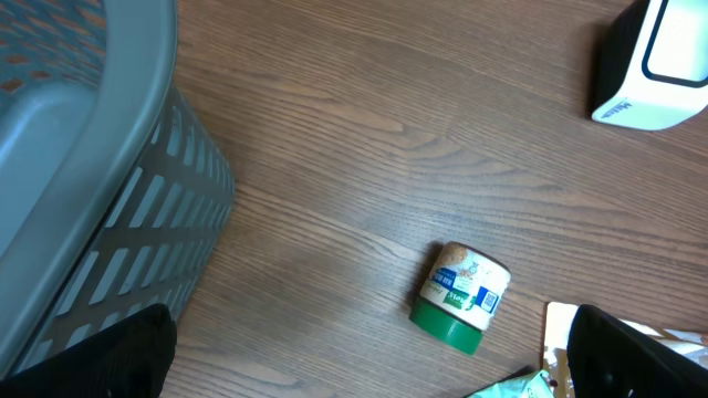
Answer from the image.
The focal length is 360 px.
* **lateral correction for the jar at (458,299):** right
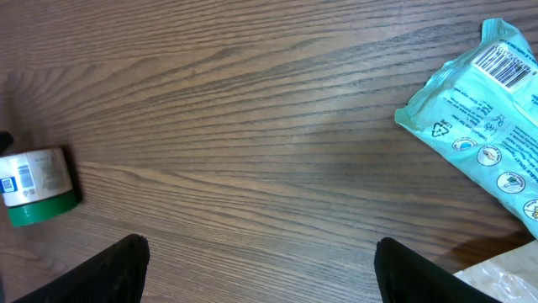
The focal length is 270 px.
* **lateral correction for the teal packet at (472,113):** right
